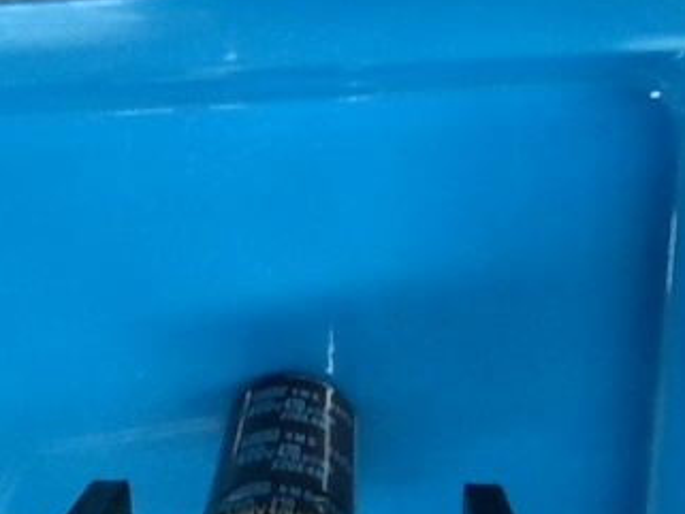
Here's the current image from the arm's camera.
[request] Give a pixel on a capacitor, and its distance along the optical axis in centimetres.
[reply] [284, 508], 14 centimeters
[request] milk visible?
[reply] No.
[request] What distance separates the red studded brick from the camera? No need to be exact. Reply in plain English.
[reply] I can't spot any red studded brick.
